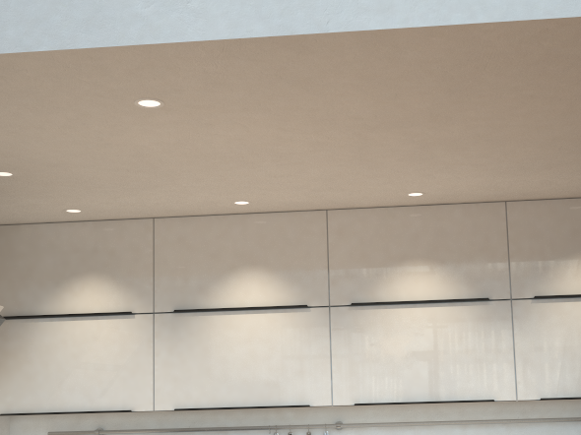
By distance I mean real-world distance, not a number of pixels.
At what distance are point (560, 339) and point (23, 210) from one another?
2573mm

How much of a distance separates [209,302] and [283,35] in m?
2.23

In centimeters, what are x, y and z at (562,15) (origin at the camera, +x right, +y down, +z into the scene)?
(66, -49, 212)

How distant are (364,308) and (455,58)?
1.96 metres

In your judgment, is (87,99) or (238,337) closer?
(87,99)

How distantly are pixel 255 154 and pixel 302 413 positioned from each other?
1672mm

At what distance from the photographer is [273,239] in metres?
4.26

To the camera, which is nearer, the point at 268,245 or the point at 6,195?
the point at 6,195

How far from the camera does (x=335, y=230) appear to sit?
13.9 feet

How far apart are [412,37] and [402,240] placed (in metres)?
2.02

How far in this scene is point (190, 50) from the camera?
7.57 feet

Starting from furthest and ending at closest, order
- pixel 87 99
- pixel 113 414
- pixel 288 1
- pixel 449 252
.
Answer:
1. pixel 113 414
2. pixel 449 252
3. pixel 87 99
4. pixel 288 1

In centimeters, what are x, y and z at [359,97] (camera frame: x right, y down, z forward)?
(21, -36, 268)

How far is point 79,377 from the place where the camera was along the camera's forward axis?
426cm

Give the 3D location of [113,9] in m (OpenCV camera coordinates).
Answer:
(-0.45, -0.53, 2.30)

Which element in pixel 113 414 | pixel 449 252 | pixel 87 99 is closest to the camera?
pixel 87 99

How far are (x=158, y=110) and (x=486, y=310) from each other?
78.6 inches

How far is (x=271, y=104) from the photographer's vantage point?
8.96 ft

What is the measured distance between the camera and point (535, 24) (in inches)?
85.0

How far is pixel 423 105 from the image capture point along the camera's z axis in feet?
9.05

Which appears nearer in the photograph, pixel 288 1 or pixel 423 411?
pixel 288 1

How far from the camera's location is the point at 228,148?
126 inches

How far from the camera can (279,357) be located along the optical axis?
4141 mm
